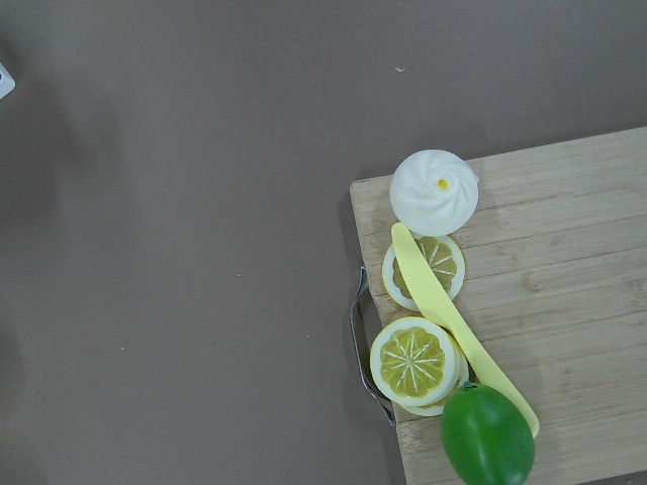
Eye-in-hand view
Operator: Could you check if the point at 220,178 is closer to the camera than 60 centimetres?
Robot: yes
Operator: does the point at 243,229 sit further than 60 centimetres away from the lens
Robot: no
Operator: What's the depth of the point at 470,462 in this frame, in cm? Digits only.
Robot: 28.5
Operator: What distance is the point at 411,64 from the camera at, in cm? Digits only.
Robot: 36.8
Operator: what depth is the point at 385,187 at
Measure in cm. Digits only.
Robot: 34.5
